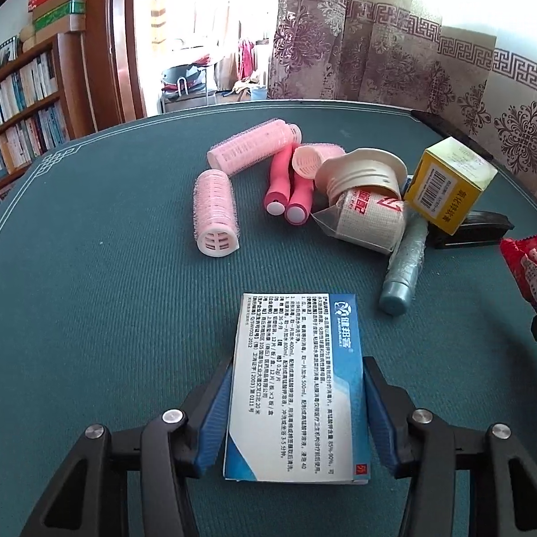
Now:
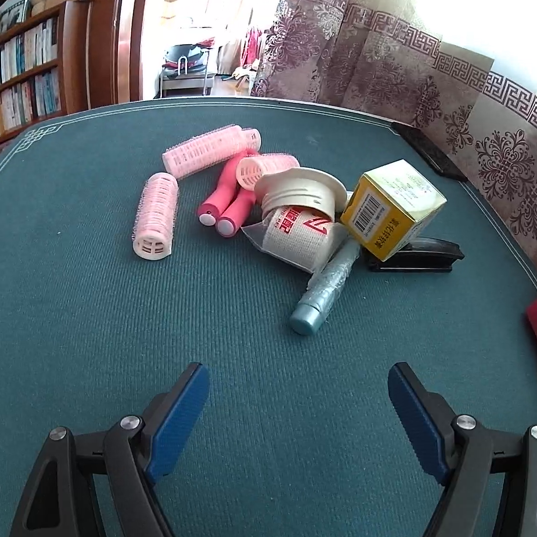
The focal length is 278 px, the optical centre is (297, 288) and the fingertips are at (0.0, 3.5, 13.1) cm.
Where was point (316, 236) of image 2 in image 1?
[391, 214]
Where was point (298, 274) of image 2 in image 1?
[375, 256]
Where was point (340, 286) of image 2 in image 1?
[421, 261]
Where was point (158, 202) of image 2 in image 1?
[216, 196]
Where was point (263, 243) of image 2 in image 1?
[337, 227]
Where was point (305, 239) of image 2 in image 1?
[381, 217]
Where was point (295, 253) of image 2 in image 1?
[373, 233]
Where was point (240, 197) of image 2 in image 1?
[299, 187]
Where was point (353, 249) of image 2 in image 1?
[423, 226]
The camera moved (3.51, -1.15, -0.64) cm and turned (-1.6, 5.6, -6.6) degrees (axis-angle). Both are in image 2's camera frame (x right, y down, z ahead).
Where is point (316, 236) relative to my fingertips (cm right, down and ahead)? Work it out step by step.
Same point in image 1: (391, 214)
Lens distortion: too large to triangulate
Depth by eye ≈ 16.9 cm
Right of the camera = (x − centre x) × depth ÷ focal length = (316 − 297) × 16.9 ÷ 278 = 1.2 cm
Down from the camera = (y − centre y) × depth ÷ focal length = (236 − 288) × 16.9 ÷ 278 = -3.2 cm
Offset = (right, down, depth) − fingertips = (1.2, -3.2, 16.9) − (0.0, 3.5, 13.1) = (1.2, -6.7, 3.8) cm
If I closed now, would that point be between the fingertips? no
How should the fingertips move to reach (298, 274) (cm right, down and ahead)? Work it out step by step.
Same point in image 1: (375, 256)
Lens distortion: small
With the camera's turn undone = (375, 256) rotated by (1.6, -5.6, 6.6) degrees = (350, 256)
Disparity in x = 350 − 298 = 52 px
Pixels from centre = 350 − 297 = 53 px
Depth = (focal length × move right − pixels from centre × move ahead) ÷ disparity = (278 × 3.51 − 53 × (-0.64)) ÷ 52 = (975.78 − (-33.92)) ÷ 52 = 1009.7 ÷ 52 = 19.4 cm
Right of the camera = (x − centre x) × depth ÷ focal length = (298 − 297) × 19.4 ÷ 278 = 0.1 cm
Down from the camera = (y − centre y) × depth ÷ focal length = (274 − 288) × 19.4 ÷ 278 = -1.0 cm
Offset = (right, down, depth) − fingertips = (0.1, -1.0, 19.4) − (0.0, 3.5, 13.1) = (0.1, -4.5, 6.3) cm
If I closed now, would that point be between the fingertips? no
